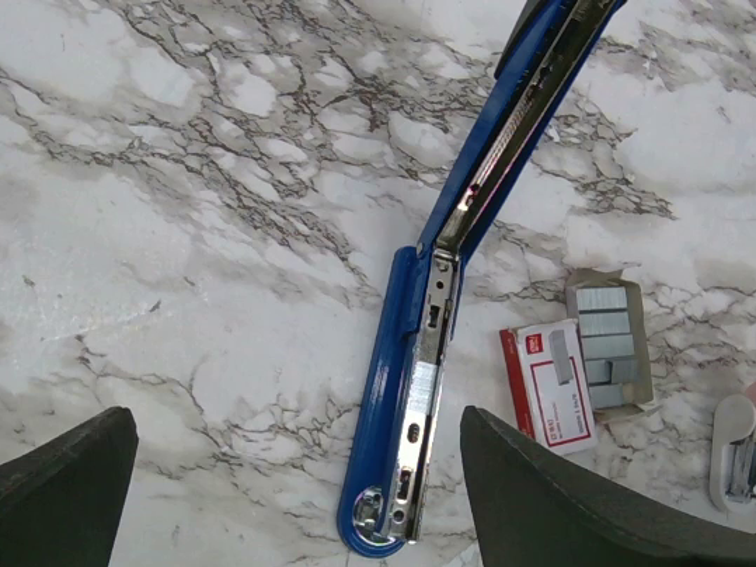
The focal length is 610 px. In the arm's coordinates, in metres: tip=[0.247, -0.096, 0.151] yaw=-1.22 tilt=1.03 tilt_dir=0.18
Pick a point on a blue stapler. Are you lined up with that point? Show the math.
Blue stapler: pixel (396, 442)
Going straight down, the gripper lands at: (228, 424)
Error right in the picture ≈ 0.073 m
Error up in the picture ≈ -0.009 m
Picture right, in the arm's axes = (cos(yaw), sin(yaw)) = (cos(-1.22), sin(-1.22)) = (0.344, -0.939)
Picture up, in the arm's axes = (-sin(yaw), cos(yaw)) = (0.939, 0.344)
Move = error right × picture right + error up × picture up = 0.073 × (0.344, -0.939) + (-0.009) × (0.939, 0.344) = (0.017, -0.072) m
New position = tip + move = (0.247, -0.096) + (0.017, -0.072) = (0.264, -0.168) m
Length of the move = √(0.017² + (-0.072)²) = 0.074 m
Lined up (within 0.02 m)? 0.074 ≥ 0.02, so no
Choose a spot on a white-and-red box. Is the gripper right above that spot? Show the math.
White-and-red box: pixel (549, 386)
Going straight down, the gripper lands at: (228, 424)
Error right in the picture ≈ 0.161 m
Error up in the picture ≈ 0.018 m
Picture right, in the arm's axes = (cos(yaw), sin(yaw)) = (cos(-1.22), sin(-1.22)) = (0.344, -0.939)
Picture up, in the arm's axes = (-sin(yaw), cos(yaw)) = (0.939, 0.344)
Move = error right × picture right + error up × picture up = 0.161 × (0.344, -0.939) + 0.018 × (0.939, 0.344) = (0.072, -0.145) m
New position = tip + move = (0.247, -0.096) + (0.072, -0.145) = (0.319, -0.241) m
Length of the move = √(0.072² + (-0.145)²) = 0.162 m
Lined up (within 0.02 m)? 0.162 ≥ 0.02, so no
